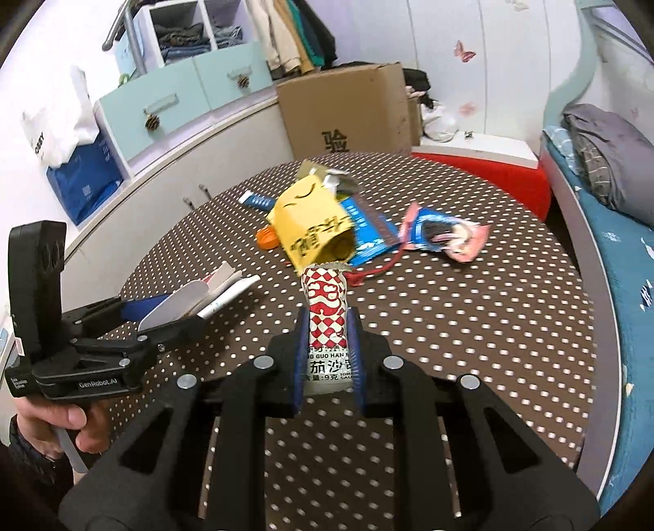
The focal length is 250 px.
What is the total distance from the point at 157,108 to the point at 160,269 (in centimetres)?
63.1

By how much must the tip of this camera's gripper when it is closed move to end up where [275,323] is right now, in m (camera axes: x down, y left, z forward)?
(0.023, 0.045, 0.071)

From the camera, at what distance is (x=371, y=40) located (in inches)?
41.19

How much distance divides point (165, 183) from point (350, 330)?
72.5 cm

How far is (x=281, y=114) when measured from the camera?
932 mm

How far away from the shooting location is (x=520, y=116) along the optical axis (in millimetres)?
957

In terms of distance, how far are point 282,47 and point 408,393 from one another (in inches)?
48.59

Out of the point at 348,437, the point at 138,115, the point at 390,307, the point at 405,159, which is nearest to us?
the point at 348,437

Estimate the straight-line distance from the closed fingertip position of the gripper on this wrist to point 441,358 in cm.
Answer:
8.5

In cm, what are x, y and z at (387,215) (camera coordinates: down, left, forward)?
(-4.0, -6.5, 27.0)

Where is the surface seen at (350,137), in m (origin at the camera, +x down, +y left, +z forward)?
(-0.428, -0.083, 0.875)

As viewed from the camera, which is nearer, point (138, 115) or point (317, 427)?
point (317, 427)

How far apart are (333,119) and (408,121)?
366 millimetres

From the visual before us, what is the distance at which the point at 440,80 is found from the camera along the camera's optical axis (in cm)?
107.1

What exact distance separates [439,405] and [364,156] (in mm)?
389

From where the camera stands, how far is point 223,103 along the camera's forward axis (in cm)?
78.0

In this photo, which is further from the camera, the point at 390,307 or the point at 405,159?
the point at 405,159

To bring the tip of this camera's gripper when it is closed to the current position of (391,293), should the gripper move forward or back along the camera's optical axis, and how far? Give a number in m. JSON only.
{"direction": "forward", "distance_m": 0.067}

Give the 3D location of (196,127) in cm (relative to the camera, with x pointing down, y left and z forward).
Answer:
(-44.1, 46.8, 72.5)

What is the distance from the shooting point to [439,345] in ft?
0.51

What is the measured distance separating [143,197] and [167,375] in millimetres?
580

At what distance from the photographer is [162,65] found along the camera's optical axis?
0.52 metres

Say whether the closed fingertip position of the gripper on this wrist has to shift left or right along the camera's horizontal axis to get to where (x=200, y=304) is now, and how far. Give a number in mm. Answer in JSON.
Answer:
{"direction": "left", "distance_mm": 91}

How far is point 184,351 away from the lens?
192 mm

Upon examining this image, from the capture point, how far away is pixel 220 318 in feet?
0.70

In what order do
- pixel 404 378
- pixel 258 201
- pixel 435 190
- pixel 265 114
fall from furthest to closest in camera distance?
pixel 265 114, pixel 258 201, pixel 435 190, pixel 404 378
